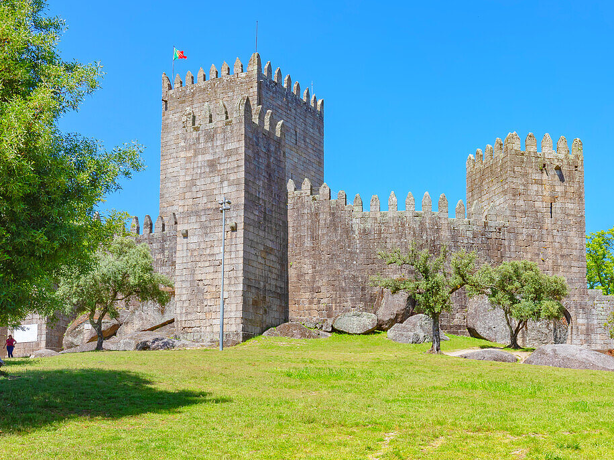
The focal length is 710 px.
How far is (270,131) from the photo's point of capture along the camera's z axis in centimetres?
3270

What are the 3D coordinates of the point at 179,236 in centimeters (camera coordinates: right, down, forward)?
(-548, 29, 3098)

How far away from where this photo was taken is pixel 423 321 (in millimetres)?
30038

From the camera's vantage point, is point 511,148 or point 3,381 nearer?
point 3,381

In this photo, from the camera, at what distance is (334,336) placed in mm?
30988

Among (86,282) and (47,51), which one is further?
(86,282)

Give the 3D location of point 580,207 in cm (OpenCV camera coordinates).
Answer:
(1351, -113, 3476)

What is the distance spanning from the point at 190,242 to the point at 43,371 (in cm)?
1200

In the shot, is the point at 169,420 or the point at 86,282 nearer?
the point at 169,420

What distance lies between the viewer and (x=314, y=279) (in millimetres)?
32873

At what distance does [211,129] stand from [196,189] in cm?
269

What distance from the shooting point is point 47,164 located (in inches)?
562

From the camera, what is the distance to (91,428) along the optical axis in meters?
12.9

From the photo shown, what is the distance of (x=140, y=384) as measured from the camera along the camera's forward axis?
17.5 meters

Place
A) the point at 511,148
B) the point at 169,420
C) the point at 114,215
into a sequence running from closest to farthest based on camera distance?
the point at 169,420 < the point at 114,215 < the point at 511,148

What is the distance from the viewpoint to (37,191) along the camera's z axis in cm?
1463

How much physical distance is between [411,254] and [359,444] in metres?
13.8

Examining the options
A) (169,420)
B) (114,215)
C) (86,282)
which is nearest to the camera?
(169,420)

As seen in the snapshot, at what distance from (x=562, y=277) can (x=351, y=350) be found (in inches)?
388

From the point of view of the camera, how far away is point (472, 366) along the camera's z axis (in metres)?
20.8

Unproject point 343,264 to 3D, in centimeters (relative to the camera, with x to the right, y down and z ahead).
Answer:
(169, 161, 3288)

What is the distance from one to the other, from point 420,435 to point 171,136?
35.4 m

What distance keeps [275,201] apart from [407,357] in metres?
11.8
